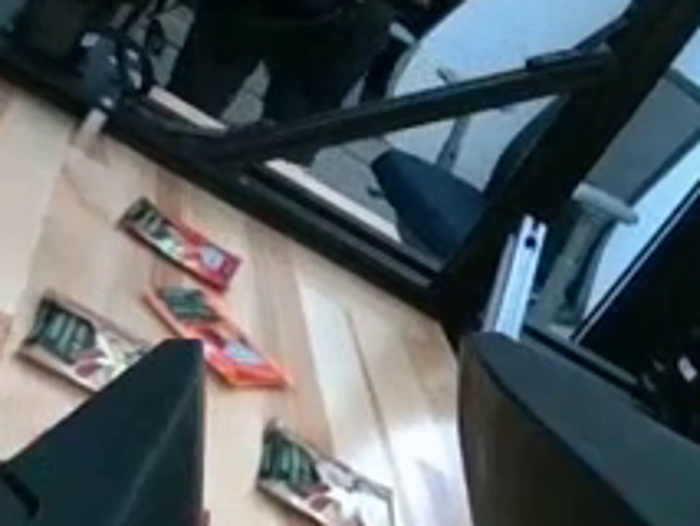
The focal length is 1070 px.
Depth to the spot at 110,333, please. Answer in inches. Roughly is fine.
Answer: about 20 in
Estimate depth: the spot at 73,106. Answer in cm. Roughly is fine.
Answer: about 73 cm
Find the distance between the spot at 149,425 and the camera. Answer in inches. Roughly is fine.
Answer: about 3 in
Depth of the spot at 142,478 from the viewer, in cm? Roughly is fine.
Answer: about 7 cm
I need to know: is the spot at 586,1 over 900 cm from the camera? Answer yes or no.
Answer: no
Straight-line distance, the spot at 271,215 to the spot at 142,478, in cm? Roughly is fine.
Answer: about 72 cm
